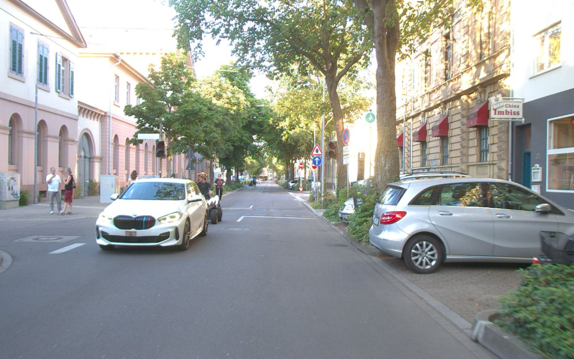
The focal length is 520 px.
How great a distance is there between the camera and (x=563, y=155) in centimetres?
1680

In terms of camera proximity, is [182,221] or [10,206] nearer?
[182,221]

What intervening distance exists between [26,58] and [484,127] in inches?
810

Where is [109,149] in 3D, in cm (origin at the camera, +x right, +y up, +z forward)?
(-1243, 197, 3635)

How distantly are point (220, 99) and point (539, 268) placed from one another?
4760 centimetres

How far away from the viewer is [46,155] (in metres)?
26.4

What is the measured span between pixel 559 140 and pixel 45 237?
15532mm

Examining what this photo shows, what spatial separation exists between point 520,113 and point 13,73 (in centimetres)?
2080

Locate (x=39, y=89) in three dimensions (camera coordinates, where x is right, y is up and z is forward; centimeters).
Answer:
(-1202, 414, 2526)

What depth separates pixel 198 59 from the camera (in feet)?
66.6

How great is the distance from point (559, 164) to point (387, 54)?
7967 millimetres

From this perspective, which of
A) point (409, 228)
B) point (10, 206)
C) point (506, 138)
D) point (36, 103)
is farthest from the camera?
point (36, 103)

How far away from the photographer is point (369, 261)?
1010 cm

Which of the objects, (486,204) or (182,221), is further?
(182,221)

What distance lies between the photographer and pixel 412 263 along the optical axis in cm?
878

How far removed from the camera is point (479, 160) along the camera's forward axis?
2176 centimetres

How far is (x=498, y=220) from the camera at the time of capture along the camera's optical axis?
345 inches

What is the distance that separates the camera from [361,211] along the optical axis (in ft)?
42.2

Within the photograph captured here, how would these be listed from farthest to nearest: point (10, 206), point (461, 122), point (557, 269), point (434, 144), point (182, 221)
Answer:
point (434, 144), point (461, 122), point (10, 206), point (182, 221), point (557, 269)

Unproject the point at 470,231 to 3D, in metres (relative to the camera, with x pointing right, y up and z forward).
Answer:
(3.10, -0.84, 8.75)

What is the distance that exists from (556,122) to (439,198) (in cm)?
976

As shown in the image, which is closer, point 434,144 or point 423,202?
point 423,202

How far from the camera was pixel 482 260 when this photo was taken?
877 centimetres
